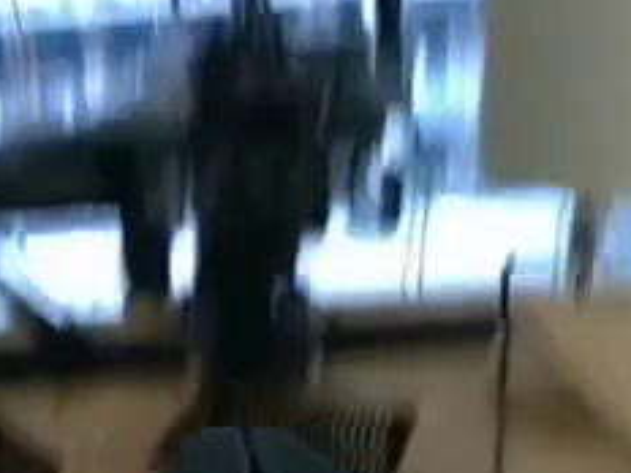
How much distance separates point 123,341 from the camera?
0.77 m

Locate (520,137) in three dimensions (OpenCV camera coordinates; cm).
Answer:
(13.2, -6.4, 61.8)

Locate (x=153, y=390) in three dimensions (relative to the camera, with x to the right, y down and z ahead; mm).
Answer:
(-137, 130, 728)

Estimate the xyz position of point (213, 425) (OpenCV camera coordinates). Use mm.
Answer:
(-73, 135, 619)

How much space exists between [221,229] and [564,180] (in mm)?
225

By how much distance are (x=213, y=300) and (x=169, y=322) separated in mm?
197

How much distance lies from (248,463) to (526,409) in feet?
2.04

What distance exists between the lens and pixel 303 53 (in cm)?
59.7

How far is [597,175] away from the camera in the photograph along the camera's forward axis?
60.1 cm

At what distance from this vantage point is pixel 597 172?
60.1 centimetres

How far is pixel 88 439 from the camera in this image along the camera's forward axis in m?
0.65

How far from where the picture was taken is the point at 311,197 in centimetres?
58.1

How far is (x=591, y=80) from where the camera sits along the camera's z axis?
586mm

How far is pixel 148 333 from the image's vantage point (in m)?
0.78

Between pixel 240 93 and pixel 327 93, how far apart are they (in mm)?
57

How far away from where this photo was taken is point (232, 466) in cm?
8.9
